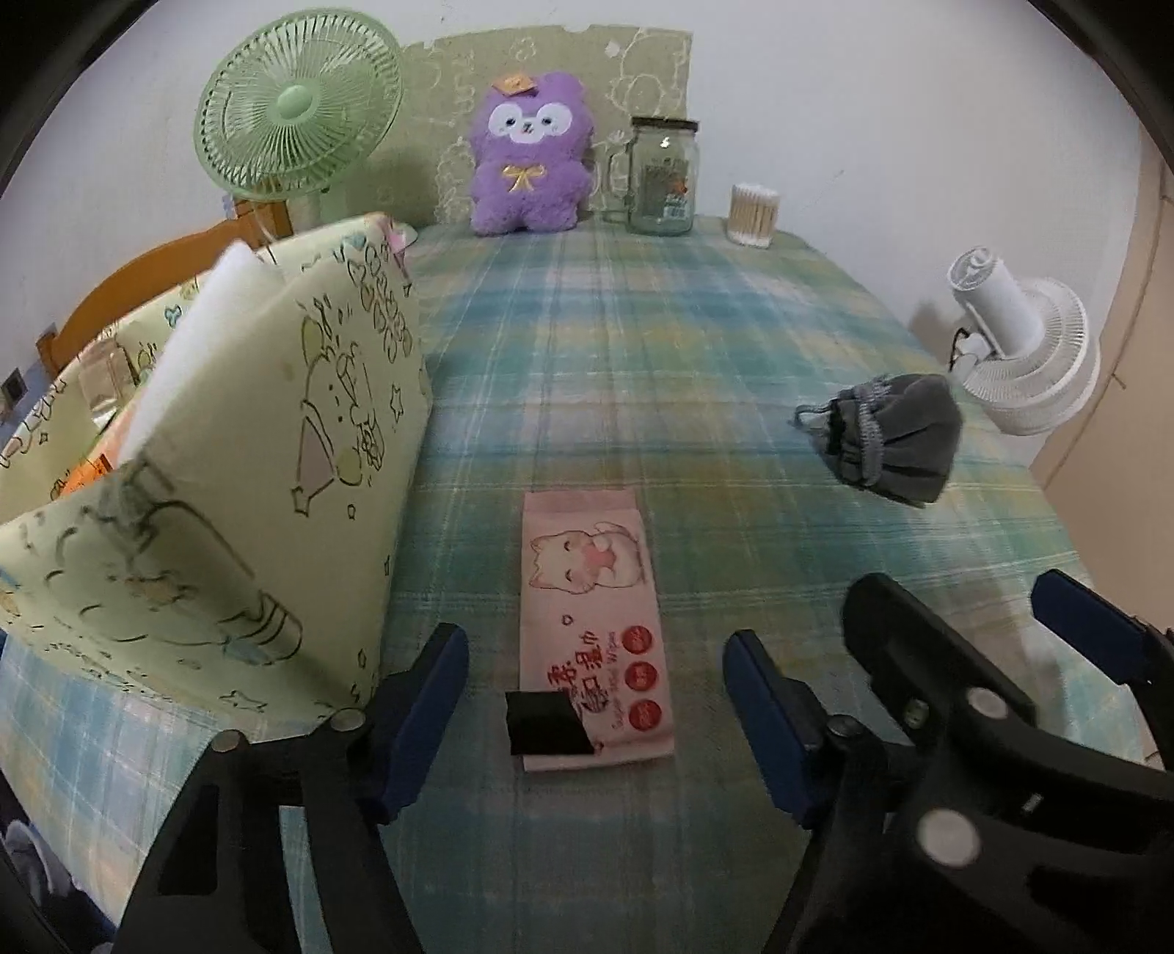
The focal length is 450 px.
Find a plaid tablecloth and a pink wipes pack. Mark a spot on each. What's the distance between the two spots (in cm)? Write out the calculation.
Plaid tablecloth: at (624, 353), depth ≈ 23.9 cm
Pink wipes pack: at (593, 632), depth ≈ 12.2 cm
Difference across the image ≈ 12.3 cm
Depth difference = 23.9 − 12.2 = 11.7 cm
Straight-line distance = √(difference across the image² + depth difference²) = √(12.3² + 11.7²) = 17.0 cm
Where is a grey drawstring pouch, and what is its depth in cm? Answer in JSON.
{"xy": [892, 437], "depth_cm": 14.8}
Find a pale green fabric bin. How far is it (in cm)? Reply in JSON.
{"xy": [243, 500], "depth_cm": 6.0}
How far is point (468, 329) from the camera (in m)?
0.262
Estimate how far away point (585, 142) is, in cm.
38.3
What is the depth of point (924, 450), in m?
0.144
